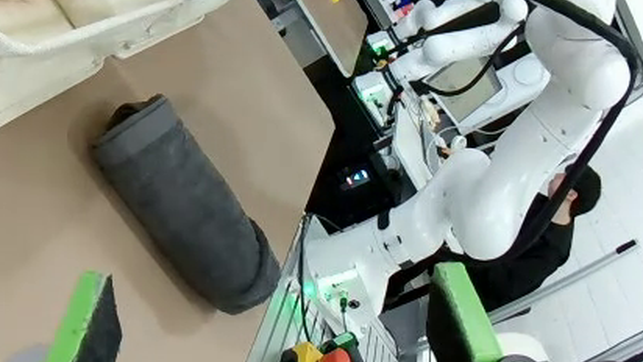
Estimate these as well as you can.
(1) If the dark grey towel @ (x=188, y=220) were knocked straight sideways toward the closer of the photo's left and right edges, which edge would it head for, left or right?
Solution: left
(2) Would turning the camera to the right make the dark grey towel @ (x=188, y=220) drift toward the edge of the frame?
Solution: yes
